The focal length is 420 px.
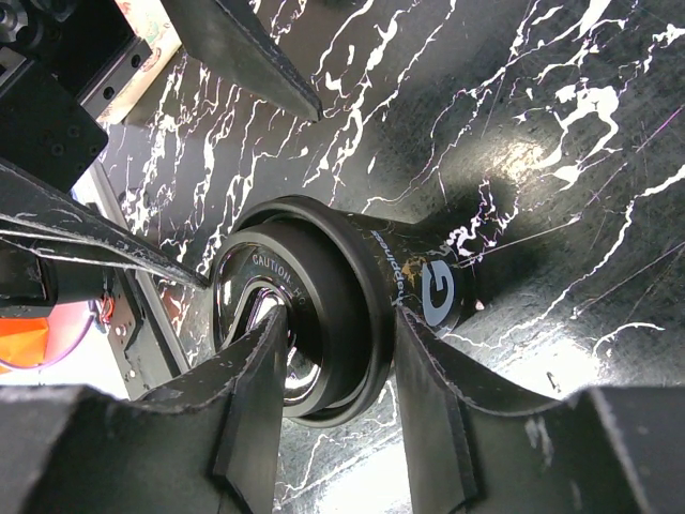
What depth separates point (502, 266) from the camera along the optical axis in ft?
0.667

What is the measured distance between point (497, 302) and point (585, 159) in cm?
7.6

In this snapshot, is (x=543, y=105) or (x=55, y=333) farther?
(x=55, y=333)

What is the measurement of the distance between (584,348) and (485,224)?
0.071 m

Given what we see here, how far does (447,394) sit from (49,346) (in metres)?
0.916

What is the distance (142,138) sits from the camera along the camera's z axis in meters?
0.450

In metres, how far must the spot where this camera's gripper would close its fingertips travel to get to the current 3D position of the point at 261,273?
0.033

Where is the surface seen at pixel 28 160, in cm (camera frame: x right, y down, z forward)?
(-12.4, -3.9, 16.1)

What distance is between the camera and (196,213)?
15.27 inches

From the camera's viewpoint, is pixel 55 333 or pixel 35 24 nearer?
pixel 35 24

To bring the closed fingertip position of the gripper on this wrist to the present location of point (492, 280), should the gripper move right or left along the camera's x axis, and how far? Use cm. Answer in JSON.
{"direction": "right", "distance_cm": 7.4}

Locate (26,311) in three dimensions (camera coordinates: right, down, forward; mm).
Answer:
(-343, 53, 444)

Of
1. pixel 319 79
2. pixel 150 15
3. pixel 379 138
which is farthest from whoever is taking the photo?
pixel 150 15

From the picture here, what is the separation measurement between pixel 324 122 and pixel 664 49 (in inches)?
6.98

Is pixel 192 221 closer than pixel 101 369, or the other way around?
pixel 192 221

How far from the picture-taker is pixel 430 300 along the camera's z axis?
0.177m

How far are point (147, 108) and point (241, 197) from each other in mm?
191

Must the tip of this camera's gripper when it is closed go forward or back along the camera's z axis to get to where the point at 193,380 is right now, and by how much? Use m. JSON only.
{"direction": "back", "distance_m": 0.067}

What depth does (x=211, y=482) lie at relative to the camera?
63mm

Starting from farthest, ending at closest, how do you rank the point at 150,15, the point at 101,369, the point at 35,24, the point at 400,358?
the point at 101,369
the point at 150,15
the point at 35,24
the point at 400,358

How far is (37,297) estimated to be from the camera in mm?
446

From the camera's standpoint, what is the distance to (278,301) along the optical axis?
14.8 centimetres

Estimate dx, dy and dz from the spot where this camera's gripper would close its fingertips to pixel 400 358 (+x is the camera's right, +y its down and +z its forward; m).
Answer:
(0.017, 0.009, -0.028)

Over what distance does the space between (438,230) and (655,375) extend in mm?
113

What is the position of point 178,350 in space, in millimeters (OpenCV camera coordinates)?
(-177, 94, 439)

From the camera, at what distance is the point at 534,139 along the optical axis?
0.618 feet

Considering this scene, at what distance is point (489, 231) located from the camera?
0.676ft
